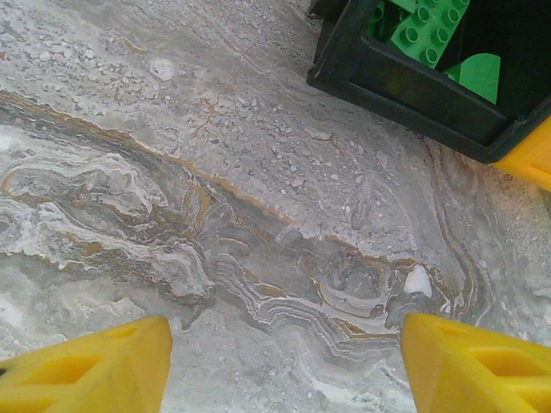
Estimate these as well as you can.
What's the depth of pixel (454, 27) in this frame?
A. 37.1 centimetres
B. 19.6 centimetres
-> B
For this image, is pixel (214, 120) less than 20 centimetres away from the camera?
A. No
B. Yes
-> B
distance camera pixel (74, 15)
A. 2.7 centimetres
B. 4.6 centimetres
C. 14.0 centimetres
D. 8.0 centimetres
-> C
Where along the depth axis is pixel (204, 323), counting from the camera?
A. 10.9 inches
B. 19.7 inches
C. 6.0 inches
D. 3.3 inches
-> C
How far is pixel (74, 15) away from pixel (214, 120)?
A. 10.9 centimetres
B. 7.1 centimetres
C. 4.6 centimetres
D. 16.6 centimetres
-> B
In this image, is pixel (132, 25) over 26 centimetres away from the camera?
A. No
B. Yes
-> A
